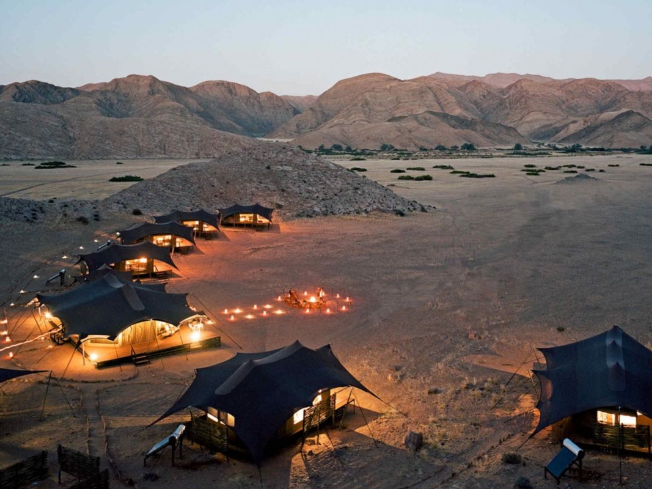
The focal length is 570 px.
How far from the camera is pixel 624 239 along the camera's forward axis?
110ft

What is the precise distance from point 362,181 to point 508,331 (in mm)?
30871

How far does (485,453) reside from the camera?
11.8 metres

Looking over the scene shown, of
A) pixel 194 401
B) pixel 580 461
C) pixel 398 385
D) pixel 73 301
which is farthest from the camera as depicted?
pixel 73 301

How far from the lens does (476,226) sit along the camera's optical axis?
38.9m

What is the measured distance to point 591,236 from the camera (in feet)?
114

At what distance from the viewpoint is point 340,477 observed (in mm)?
11190

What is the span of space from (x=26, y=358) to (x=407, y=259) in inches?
721

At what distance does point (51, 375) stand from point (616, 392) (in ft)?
45.7

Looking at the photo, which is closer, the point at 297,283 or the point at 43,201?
the point at 297,283

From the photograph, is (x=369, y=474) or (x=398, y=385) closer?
(x=369, y=474)

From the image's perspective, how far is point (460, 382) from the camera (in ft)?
50.7

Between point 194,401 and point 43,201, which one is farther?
point 43,201

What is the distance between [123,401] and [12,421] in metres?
2.36

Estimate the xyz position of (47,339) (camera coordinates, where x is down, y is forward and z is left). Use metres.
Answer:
(3.02, 18.65, 8.82)

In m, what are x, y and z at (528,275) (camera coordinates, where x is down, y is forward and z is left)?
(1.47, 26.00, -9.47)

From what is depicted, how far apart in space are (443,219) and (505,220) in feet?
15.0

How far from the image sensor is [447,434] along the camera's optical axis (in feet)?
41.7

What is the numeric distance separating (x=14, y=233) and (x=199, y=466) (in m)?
26.6

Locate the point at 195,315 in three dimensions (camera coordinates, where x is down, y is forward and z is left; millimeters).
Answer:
(2273, 18593, 4192)

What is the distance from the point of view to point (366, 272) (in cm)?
2729

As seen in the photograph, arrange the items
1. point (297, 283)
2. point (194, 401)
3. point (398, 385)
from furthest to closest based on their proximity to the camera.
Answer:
point (297, 283) > point (398, 385) > point (194, 401)

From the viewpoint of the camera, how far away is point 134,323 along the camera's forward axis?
56.3 ft
